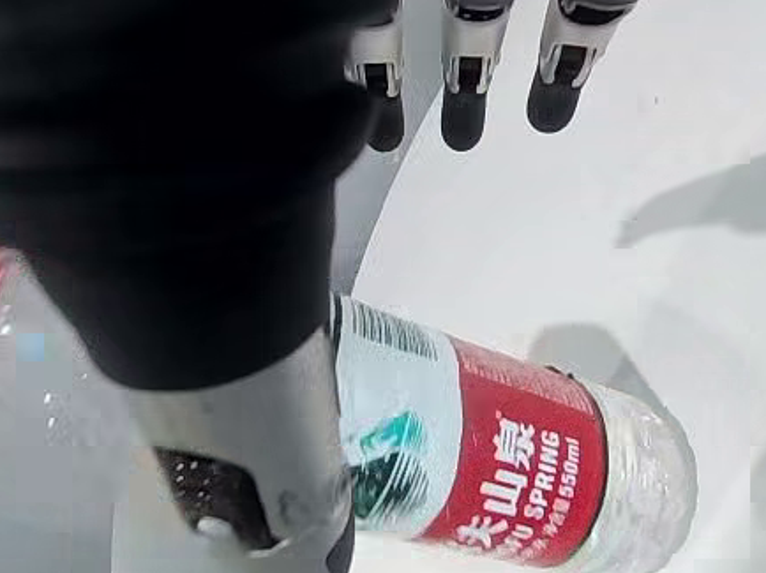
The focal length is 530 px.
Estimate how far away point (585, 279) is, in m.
0.256
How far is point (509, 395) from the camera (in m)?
0.139
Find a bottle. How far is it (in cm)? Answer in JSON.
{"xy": [484, 452], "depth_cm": 13.2}
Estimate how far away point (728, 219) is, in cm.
19.6
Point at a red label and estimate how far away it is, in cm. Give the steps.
Pixel: (526, 494)
Edges: (506, 557), (535, 367)
Span in pixels = √((535 - 506)² + (557 - 367)²) = 192 px
True span ≈ 5.3 cm
Depth = focal length · true span / span in pixels = 530 · 5.3 / 192 = 14.6 cm
